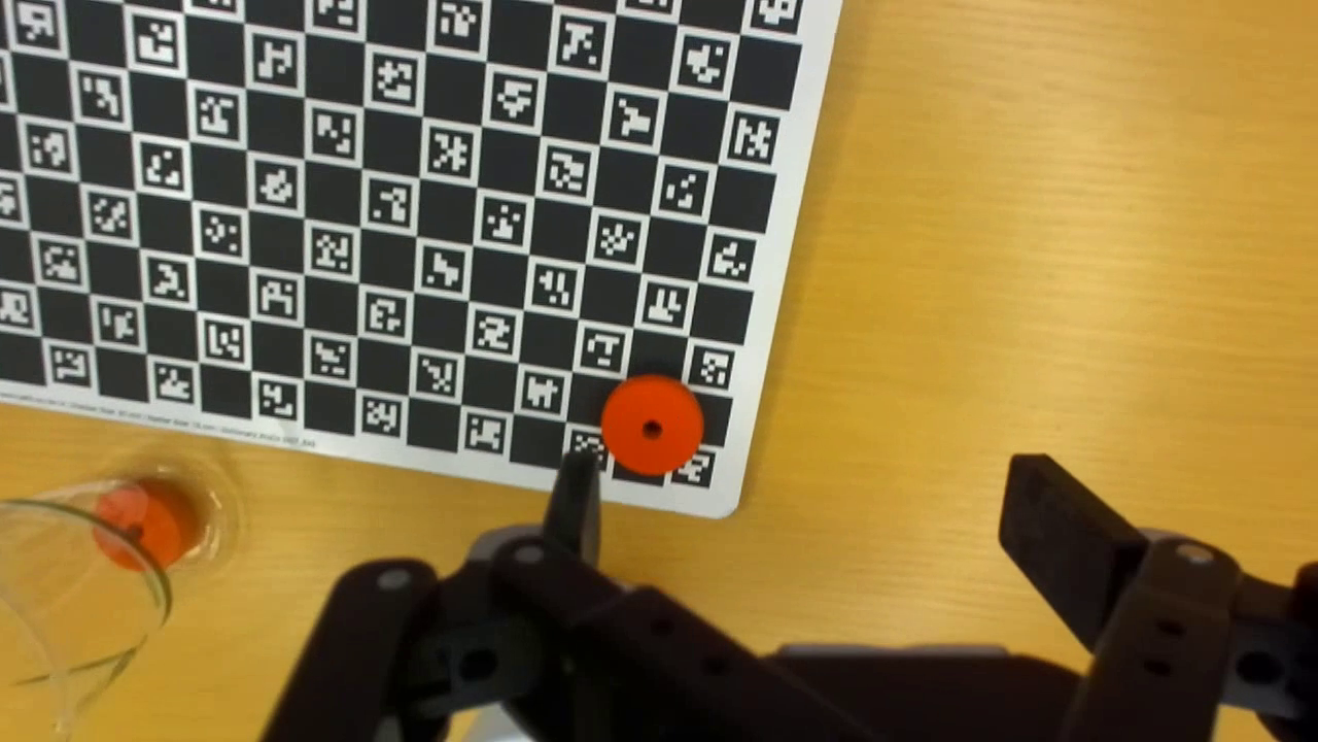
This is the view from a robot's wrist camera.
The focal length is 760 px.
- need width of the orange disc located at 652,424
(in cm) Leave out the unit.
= 3.7
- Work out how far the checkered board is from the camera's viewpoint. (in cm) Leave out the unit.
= 26.4
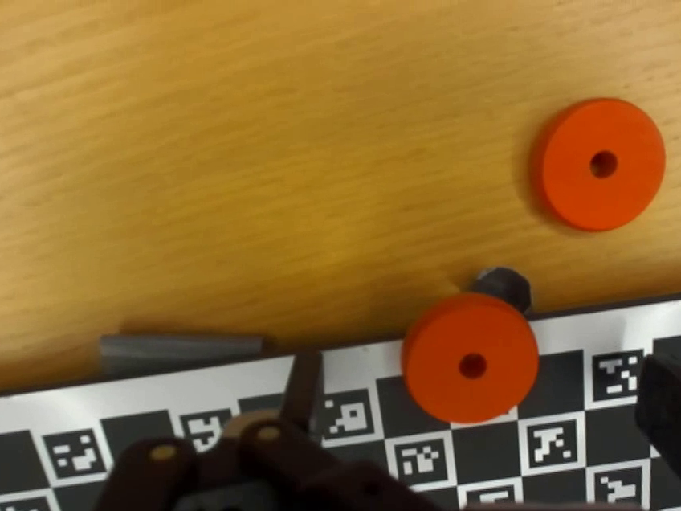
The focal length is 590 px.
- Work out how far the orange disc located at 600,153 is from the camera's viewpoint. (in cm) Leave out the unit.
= 17.0
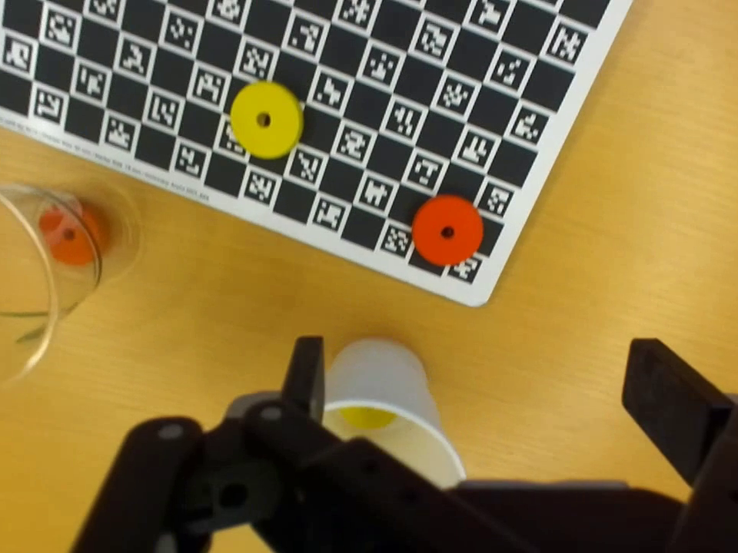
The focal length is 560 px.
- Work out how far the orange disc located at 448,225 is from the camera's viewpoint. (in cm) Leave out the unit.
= 29.4
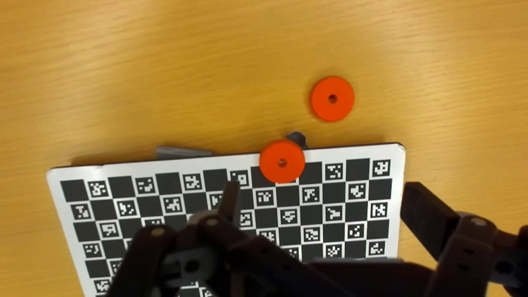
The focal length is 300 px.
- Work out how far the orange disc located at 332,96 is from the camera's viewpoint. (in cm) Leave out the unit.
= 25.5
